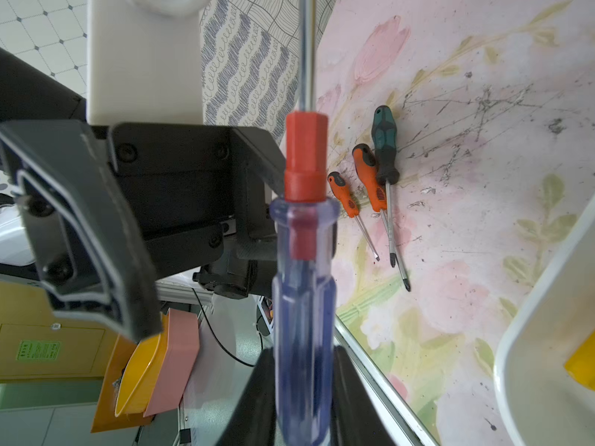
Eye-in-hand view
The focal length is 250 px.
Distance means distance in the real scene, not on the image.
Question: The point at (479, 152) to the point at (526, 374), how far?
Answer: 0.186 m

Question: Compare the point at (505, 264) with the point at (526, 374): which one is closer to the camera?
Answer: the point at (526, 374)

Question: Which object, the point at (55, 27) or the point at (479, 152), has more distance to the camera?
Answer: the point at (55, 27)

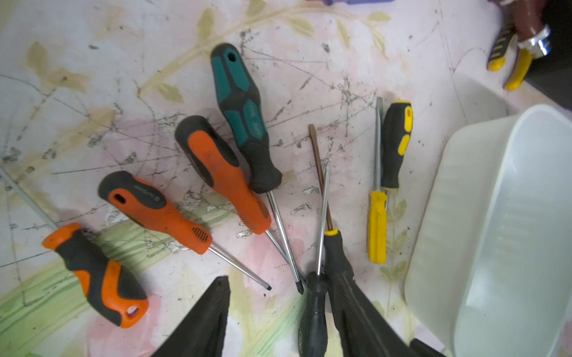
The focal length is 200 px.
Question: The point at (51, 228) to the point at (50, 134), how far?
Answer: 0.063 m

